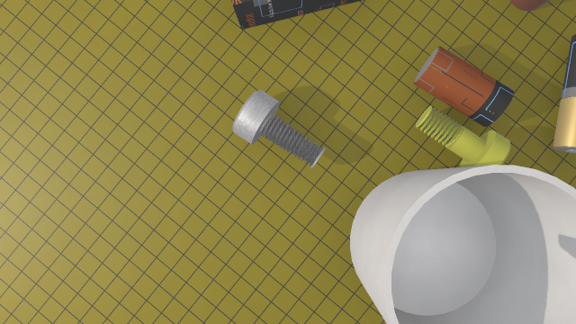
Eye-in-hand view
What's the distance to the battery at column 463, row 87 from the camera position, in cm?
22.8 cm.
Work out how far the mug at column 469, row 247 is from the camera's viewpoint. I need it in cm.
24.5 cm.
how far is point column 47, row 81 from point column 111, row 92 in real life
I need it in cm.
4.3 cm.
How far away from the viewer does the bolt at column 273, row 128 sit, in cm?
23.4 cm.
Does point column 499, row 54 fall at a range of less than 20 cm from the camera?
No.
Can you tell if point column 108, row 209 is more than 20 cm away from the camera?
Yes.
